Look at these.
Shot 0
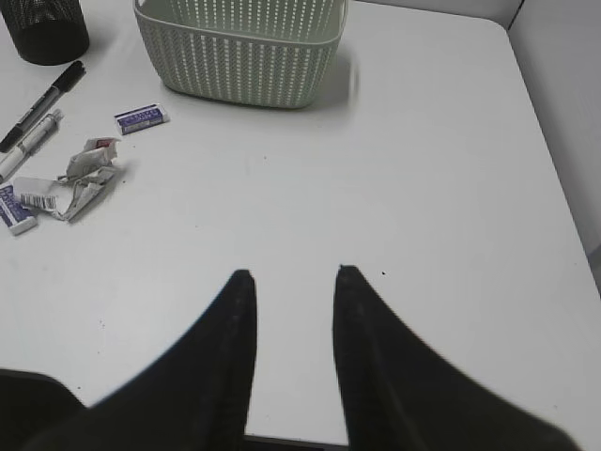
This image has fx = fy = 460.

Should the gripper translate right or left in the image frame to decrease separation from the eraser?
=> left
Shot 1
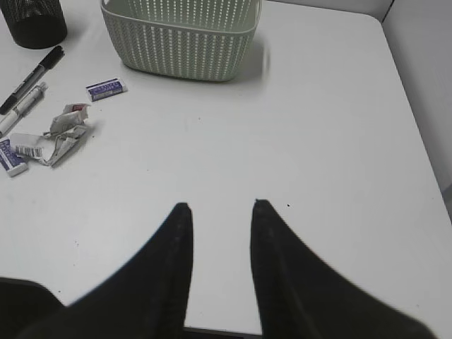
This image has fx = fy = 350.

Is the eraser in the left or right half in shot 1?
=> left
